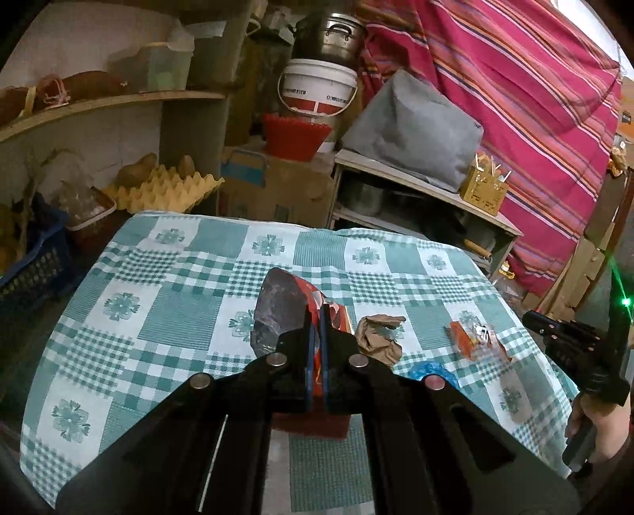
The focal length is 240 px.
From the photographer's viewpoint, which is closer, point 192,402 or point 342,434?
point 192,402

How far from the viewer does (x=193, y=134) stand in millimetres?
634

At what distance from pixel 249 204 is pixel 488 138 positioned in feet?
3.580

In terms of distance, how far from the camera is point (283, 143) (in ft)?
2.307

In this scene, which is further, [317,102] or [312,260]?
[317,102]

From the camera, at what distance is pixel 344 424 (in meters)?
0.167

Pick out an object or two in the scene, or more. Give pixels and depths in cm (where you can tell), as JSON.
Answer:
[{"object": "blue plastic bag", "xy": [435, 367], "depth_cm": 21.8}, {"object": "red foil snack bag", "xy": [283, 313]}, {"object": "orange wrapper", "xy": [476, 341]}, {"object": "checked tablecloth", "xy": [178, 317], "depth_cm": 22.8}, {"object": "crumpled brown paper", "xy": [379, 337], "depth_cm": 23.5}]

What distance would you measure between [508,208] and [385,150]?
2.545ft

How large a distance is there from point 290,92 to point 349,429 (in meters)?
1.007

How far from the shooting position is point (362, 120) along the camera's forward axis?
0.855m

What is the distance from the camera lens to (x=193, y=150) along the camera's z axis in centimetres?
66.0

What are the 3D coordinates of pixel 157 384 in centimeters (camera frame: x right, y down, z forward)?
(-14.2, 11.7, 16.0)

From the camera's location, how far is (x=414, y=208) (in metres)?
1.030

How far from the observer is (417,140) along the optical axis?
29.53 inches

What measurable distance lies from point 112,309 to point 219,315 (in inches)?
5.31

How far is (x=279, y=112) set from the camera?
0.838 m

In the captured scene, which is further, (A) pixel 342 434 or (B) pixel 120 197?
(B) pixel 120 197

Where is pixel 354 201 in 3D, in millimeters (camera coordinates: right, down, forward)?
(142, -192, 907)
